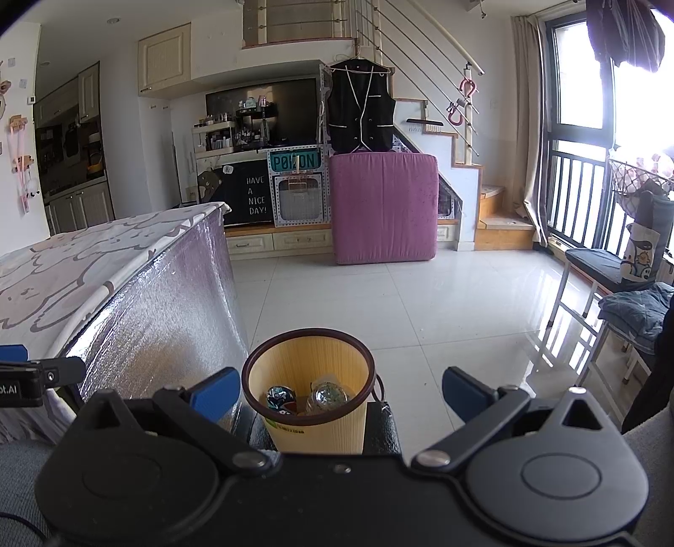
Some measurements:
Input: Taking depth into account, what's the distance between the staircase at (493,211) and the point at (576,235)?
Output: 0.82 metres.
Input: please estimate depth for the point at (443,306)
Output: 1.71 metres.
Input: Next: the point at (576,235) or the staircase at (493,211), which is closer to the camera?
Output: The point at (576,235).
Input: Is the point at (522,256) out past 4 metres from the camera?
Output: No.
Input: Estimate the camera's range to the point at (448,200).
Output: 2.26 metres.
